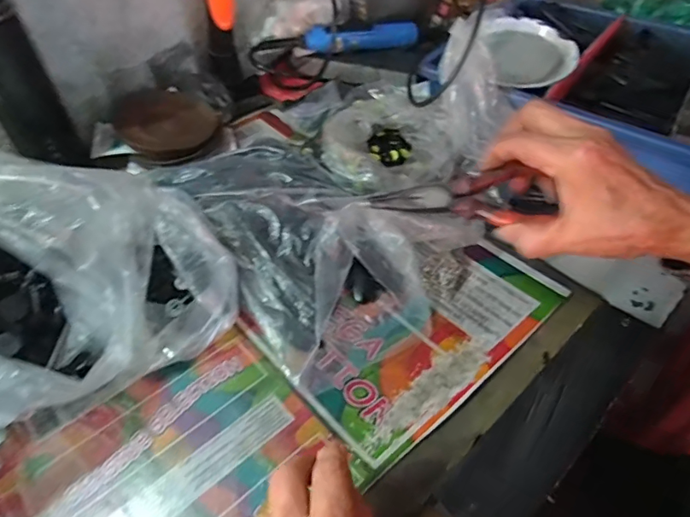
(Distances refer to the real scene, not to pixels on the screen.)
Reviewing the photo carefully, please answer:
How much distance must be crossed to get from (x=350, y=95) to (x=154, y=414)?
42.0 centimetres

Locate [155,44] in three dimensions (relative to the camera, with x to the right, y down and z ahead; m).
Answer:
(-0.247, -0.280, 0.647)

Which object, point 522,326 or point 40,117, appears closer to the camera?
point 522,326

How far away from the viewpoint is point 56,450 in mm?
361

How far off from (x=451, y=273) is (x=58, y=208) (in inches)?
12.62

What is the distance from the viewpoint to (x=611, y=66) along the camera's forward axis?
0.629 metres

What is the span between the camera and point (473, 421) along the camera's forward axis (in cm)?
36.2

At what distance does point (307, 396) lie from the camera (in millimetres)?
380

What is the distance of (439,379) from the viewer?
0.387 m

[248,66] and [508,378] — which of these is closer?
[508,378]

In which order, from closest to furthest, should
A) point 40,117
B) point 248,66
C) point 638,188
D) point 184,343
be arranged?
1. point 638,188
2. point 184,343
3. point 40,117
4. point 248,66

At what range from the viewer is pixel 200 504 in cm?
32.9

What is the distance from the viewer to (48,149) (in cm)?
54.3

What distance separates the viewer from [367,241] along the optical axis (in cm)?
43.8

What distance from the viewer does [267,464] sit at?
0.347 meters

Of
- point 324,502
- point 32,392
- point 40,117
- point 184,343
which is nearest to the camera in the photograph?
point 324,502

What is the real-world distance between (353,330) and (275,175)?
0.181 metres

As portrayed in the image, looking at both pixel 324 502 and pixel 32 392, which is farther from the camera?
pixel 32 392

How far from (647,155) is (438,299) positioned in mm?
253

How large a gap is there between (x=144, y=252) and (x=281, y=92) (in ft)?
1.339

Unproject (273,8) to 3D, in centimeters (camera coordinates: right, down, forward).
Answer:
(-10.6, -37.2, 73.6)

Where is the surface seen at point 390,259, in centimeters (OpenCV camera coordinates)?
(4.1, 0.1, 44.0)

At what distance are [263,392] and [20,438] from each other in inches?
7.07
